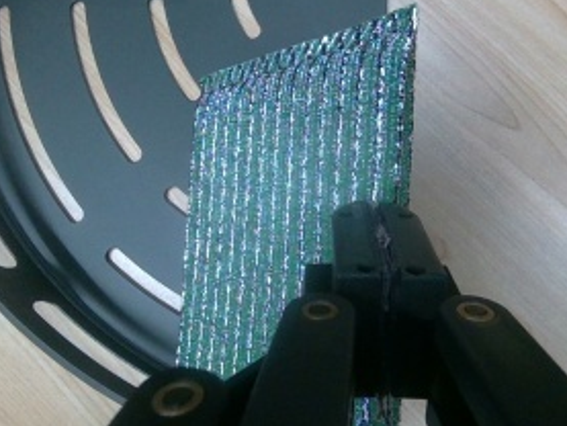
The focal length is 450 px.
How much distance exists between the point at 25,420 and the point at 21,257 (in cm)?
7.8

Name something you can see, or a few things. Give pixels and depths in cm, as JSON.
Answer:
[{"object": "tray", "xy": [48, 130], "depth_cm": 22.9}]

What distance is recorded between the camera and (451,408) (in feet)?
0.217

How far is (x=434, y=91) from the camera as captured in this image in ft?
0.639

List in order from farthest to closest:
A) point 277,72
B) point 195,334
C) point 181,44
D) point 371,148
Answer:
point 181,44
point 195,334
point 277,72
point 371,148

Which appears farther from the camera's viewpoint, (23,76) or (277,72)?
(23,76)

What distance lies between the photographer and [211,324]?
0.568 feet

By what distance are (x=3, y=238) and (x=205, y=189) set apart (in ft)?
0.350

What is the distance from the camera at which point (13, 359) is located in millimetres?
224

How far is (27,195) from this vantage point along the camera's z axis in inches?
8.96

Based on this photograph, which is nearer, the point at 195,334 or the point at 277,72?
the point at 277,72

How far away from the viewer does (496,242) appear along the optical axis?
18.5 cm

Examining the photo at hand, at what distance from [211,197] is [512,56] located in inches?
5.69

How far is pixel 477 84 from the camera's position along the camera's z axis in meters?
0.191

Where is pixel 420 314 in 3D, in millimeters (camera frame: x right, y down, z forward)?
(24, 18, 76)

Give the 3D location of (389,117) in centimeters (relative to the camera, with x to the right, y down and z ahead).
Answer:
(2.8, -2.5, 11.6)

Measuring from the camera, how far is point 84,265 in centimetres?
21.9

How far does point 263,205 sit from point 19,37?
168 millimetres
